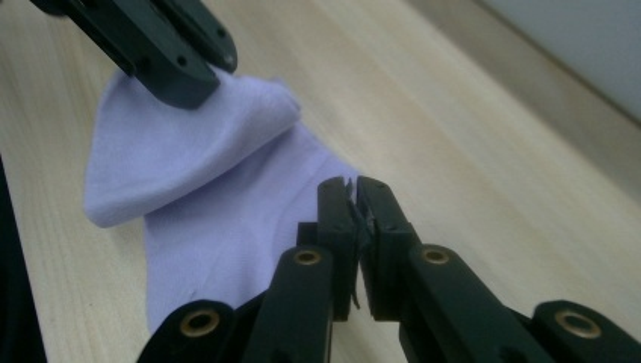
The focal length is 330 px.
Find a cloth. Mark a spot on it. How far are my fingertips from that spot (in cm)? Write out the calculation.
Where the fingertips would meet: at (345, 200), depth ≈ 11.2 cm
Cloth: at (215, 170), depth ≈ 12.4 cm
Forward = object depth - fingertip depth = 12.4 - 11.2 = 1.2 cm
Right of the fingertips ≈ -4.8 cm
Down from the fingertips ≈ -1.1 cm
Distance = √(forward² + right² + down²) = √(1.2² + (-4.8)² + (-1.1)²) = 5.1 cm
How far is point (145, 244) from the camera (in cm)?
14.4
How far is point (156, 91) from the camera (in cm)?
10.3
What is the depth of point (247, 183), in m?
0.140
